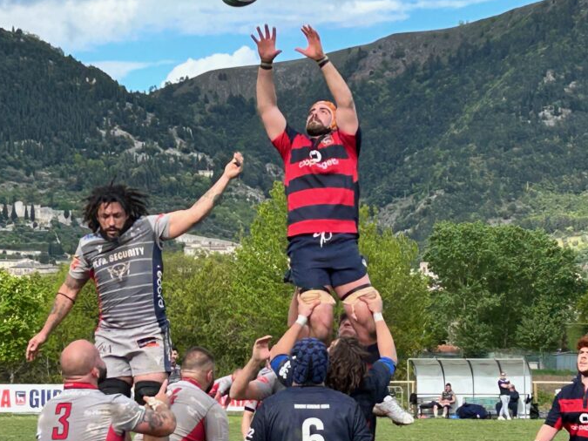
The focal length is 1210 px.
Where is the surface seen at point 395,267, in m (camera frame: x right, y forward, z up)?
(6.09, 72.73, -2.86)

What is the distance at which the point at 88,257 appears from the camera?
9.59 m

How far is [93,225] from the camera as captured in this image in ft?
31.3

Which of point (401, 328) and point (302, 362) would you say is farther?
point (401, 328)

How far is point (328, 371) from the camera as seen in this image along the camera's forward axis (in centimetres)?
807

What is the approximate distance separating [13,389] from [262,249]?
22.0m

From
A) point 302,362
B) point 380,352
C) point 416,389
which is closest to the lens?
point 302,362

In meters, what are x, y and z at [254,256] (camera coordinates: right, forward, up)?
(-2.28, 70.26, -2.10)

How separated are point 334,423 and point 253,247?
63.2 m

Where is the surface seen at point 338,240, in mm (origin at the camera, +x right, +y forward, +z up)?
(358, 9746, -165)

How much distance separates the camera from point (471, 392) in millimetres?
50875

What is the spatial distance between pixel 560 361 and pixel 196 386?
6006 cm

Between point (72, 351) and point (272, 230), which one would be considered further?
point (272, 230)

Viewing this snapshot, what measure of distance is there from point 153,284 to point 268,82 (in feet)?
7.09

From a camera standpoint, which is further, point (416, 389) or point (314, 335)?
point (416, 389)

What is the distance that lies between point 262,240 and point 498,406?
24515 mm

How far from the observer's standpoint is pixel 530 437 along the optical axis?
3308 centimetres

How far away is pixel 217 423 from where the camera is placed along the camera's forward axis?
9738 mm

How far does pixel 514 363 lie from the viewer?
51.5 meters

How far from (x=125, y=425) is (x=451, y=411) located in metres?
43.1

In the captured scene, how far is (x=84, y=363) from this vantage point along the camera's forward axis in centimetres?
799

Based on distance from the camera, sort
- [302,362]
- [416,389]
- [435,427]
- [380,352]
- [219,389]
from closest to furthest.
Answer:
[302,362] → [380,352] → [219,389] → [435,427] → [416,389]

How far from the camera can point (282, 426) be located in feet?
24.9
